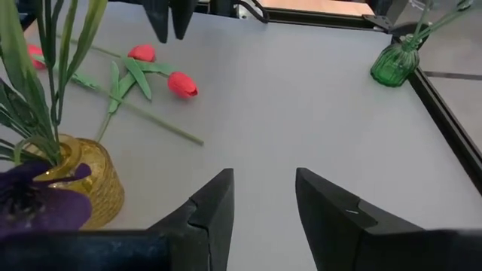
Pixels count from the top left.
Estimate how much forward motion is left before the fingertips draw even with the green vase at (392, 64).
0.348 m.

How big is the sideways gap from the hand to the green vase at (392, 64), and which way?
0.254 m to the right.

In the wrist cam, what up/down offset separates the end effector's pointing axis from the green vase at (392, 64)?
0.027 m up.

